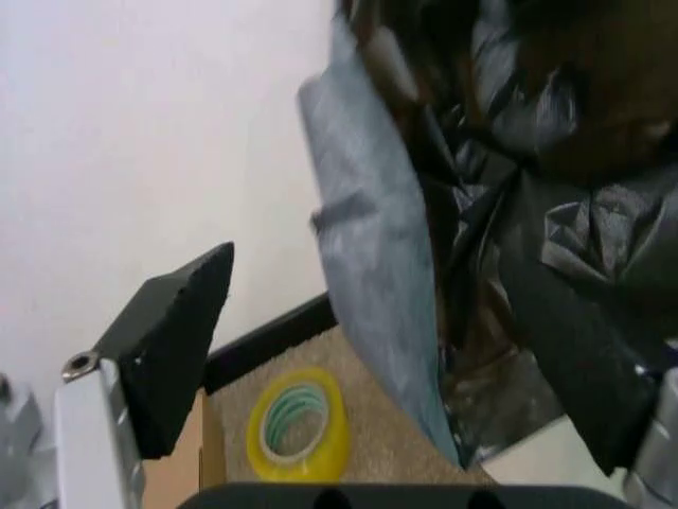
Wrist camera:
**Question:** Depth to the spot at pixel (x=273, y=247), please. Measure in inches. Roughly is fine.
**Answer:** 19 in

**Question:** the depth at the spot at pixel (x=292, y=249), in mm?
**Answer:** 488 mm

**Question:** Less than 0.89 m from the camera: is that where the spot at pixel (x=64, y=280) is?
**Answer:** Yes

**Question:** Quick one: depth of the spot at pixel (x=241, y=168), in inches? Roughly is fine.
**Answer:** 17 in

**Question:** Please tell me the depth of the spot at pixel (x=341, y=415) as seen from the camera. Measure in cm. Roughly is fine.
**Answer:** 40 cm

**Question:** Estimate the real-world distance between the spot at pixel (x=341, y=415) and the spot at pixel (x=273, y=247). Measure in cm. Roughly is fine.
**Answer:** 19 cm

